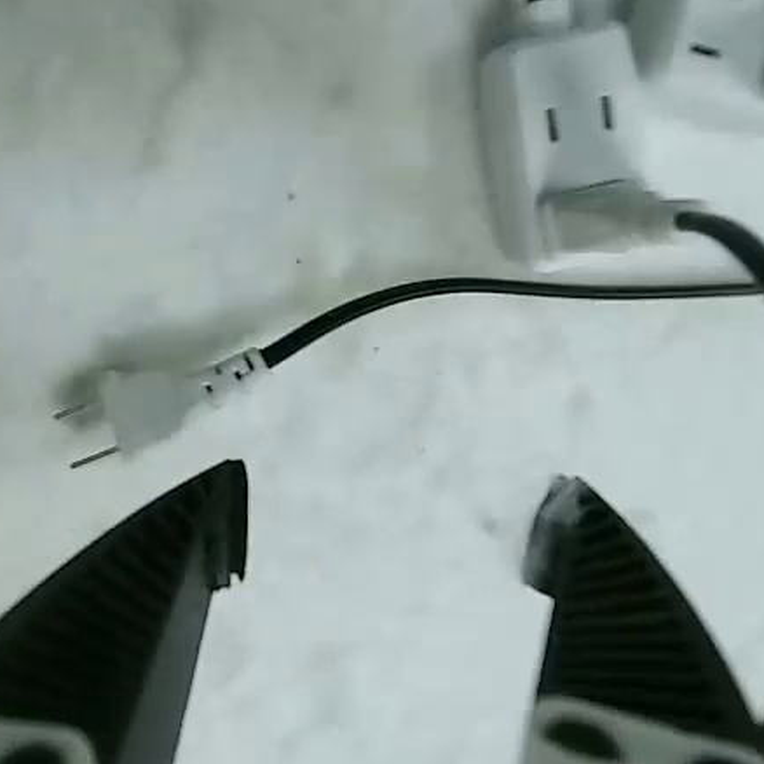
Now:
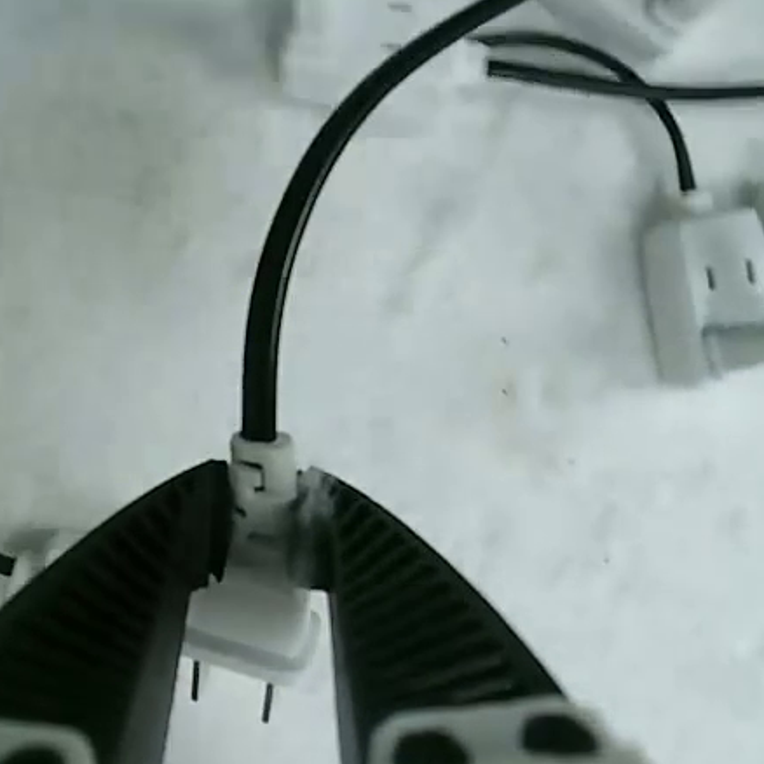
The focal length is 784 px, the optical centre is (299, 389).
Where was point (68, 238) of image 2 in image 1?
out of view
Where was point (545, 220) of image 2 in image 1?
[352, 39]
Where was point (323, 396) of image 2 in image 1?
[74, 287]
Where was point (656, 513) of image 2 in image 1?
[486, 408]
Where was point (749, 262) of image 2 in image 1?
[606, 100]
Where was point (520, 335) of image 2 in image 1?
[322, 200]
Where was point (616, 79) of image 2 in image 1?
out of view
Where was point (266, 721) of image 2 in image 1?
hidden
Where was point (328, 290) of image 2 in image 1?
[66, 147]
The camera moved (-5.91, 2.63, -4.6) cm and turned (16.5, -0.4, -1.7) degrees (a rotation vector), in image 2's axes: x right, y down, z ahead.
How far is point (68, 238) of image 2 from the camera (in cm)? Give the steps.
Same point in image 1: out of view, so can't triangulate
Depth ≈ 22.8 cm
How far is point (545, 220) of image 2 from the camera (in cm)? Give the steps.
Same point in image 1: (352, 39)
Lens distortion: small
Corrected for the turn = (352, 39) rotated by (-16.5, 0.4, 1.7) degrees = (360, 286)
Shift in x = 360 - 545 = -185 px
Pixels from centre = 360 - 299 = 61 px
Depth = (focal length × move right - pixels from centre × move ahead) / shift = (784 × (-5.91) - 61 × (-4.6)) / (-185) = (-4633.44 - (-280.6)) / (-185) = -4352.84 / (-185) = 23.5 cm
